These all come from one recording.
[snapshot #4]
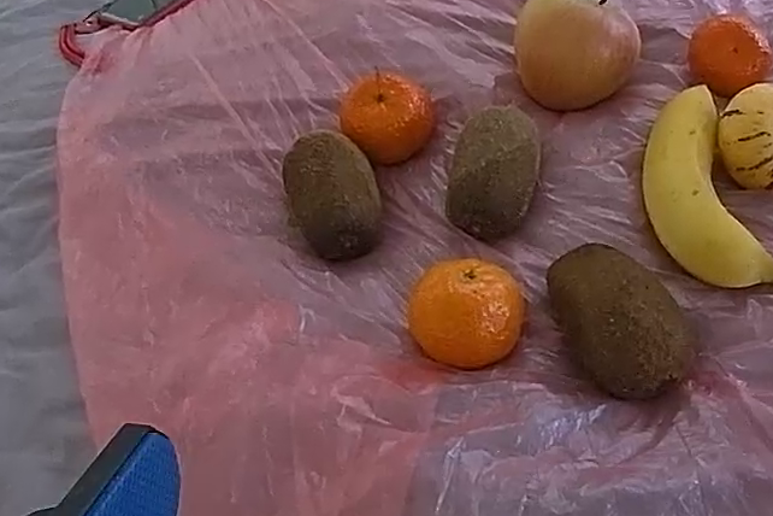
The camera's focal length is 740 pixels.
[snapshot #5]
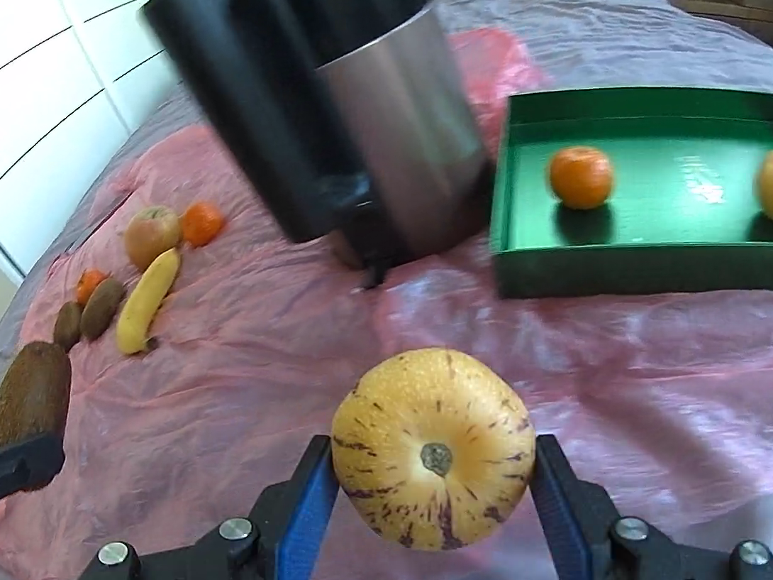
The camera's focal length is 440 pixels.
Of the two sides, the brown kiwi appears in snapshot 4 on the right.
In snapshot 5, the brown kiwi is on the left.
